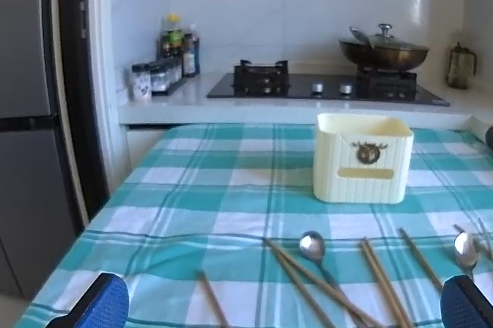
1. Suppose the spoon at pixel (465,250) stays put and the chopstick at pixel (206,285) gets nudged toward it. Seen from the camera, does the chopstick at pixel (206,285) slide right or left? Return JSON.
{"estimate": "right"}
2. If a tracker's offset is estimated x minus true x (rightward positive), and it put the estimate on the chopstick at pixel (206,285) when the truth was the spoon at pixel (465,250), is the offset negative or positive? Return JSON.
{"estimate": "negative"}
